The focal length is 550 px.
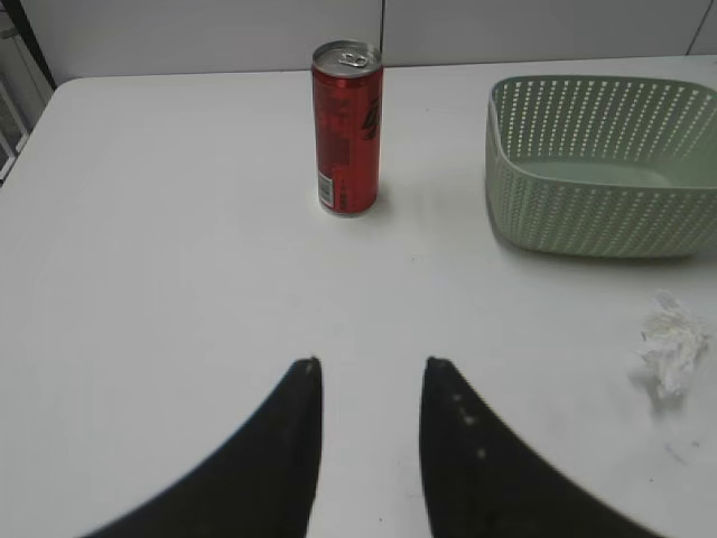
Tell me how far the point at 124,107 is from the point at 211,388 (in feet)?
1.349

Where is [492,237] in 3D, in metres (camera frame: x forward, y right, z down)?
(0.492, 0.117, -0.015)

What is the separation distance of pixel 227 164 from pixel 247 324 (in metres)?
0.212

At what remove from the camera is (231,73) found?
2.315 feet

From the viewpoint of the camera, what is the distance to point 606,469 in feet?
1.139

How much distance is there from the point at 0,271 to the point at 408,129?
0.415 metres

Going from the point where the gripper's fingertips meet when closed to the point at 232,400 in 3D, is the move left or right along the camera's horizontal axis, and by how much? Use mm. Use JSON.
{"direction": "left", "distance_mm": 92}

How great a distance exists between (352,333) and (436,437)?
0.325 metres

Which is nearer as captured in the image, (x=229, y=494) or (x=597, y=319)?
(x=229, y=494)

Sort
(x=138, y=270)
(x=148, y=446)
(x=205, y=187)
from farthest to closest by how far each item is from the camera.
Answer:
(x=205, y=187)
(x=138, y=270)
(x=148, y=446)

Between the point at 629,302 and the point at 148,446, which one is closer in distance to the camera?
the point at 148,446

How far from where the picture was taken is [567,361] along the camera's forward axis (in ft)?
1.318

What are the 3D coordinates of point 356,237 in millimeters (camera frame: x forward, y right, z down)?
(495, -5, -15)

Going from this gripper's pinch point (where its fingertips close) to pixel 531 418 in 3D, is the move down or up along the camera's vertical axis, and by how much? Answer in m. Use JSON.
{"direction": "down", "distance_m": 0.078}

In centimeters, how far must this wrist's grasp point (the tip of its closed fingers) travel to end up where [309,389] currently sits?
2.4

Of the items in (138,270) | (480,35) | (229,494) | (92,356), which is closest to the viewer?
(229,494)

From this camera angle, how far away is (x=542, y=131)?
1.770 feet

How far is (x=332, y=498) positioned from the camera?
0.336m

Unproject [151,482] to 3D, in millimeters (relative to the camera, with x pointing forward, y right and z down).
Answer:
(343, -130, 142)

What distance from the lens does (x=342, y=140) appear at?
1.484ft

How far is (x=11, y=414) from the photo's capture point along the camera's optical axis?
1.235 ft

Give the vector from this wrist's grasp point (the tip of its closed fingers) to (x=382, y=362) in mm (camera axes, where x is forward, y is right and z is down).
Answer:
(282, 13, 47)

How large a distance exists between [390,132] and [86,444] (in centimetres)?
41.6

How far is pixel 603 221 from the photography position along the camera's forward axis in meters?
0.424

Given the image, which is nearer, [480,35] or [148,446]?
[148,446]

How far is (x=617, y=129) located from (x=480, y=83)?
0.200 m

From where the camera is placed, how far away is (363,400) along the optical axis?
38.1 centimetres
